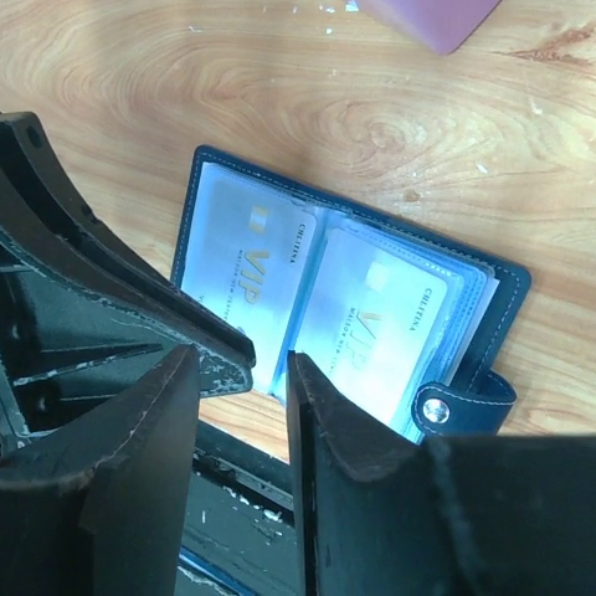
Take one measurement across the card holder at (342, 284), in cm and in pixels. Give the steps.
Actual size ≈ 15.2 cm
Edges: (178, 247), (490, 366)
Size in the image = √((490 - 178)² + (366 - 247)²) = 334 px
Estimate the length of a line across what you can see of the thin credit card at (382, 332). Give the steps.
Actual size ≈ 5.4 cm
Edges: (305, 307), (425, 346)
Size in the image = √((425 - 305)² + (346 - 307)²) = 126 px
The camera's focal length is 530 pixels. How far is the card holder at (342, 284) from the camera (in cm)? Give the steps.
Depth = focal length · actual size / size in the image = 530 · 15.2 / 334 = 24.1 cm
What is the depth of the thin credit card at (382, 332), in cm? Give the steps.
Depth = focal length · actual size / size in the image = 530 · 5.4 / 126 = 22.7 cm
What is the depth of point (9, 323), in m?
0.168
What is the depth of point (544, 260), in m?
0.190
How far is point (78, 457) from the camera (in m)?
0.075
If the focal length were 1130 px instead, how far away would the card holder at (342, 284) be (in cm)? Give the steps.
Depth = focal length · actual size / size in the image = 1130 · 15.2 / 334 = 51.4 cm
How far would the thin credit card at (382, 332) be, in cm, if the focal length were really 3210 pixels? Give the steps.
Depth = focal length · actual size / size in the image = 3210 · 5.4 / 126 = 137.6 cm
